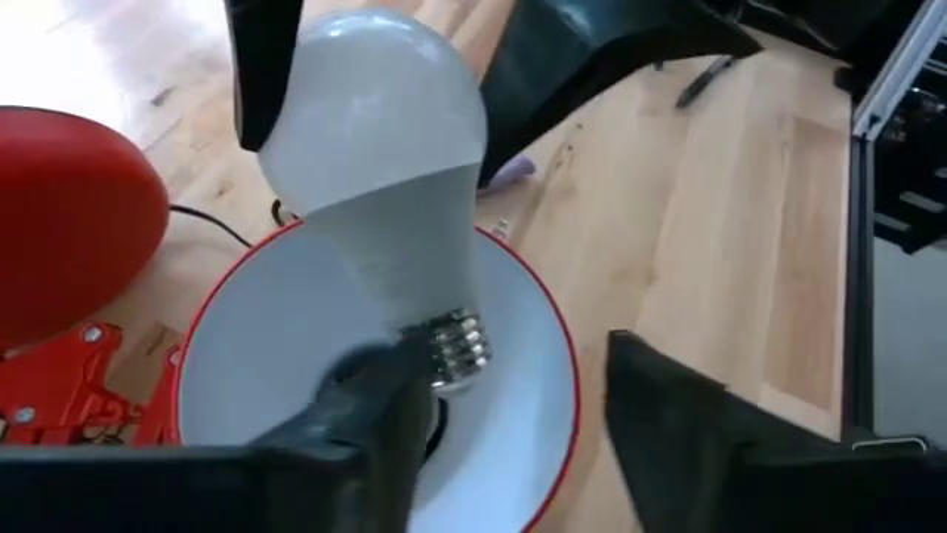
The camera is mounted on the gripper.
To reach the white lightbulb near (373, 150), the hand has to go left.
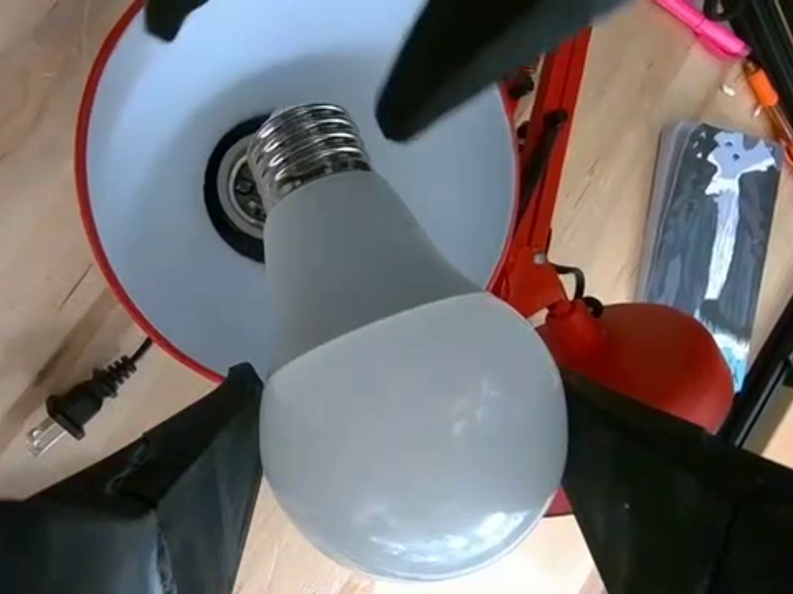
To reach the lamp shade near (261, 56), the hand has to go left.
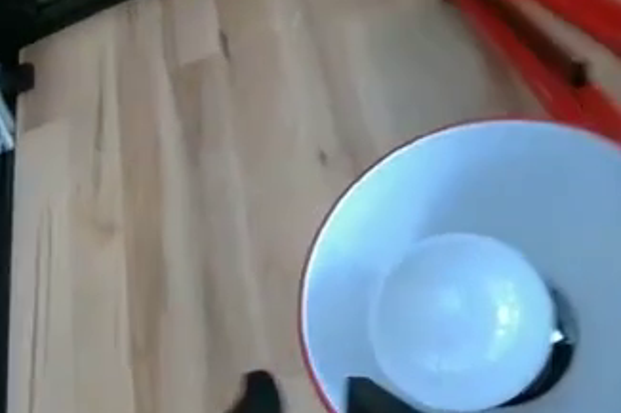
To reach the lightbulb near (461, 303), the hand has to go right.
